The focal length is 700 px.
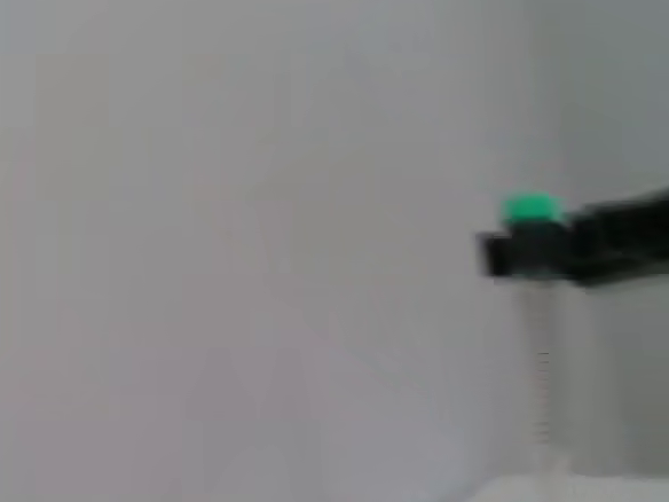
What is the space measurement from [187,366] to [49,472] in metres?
0.113

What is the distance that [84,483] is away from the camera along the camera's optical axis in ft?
1.407

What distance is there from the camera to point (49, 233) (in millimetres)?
439

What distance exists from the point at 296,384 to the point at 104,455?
0.162 metres

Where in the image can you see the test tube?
(542, 359)

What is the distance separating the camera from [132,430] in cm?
45.6

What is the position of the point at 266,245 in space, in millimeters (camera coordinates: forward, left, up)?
(550, 54, 4)

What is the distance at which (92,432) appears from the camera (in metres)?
0.438

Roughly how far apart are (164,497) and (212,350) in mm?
105

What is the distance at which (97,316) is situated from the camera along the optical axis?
1.481ft

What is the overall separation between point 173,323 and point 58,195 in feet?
0.379

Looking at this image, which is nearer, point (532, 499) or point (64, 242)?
point (64, 242)

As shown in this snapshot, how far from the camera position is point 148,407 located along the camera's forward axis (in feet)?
1.530

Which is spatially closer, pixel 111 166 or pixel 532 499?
pixel 111 166

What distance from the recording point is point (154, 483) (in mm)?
461

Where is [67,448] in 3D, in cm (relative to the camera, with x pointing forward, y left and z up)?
(42.5, 16.3, -12.1)

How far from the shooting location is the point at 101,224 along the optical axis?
0.463 m
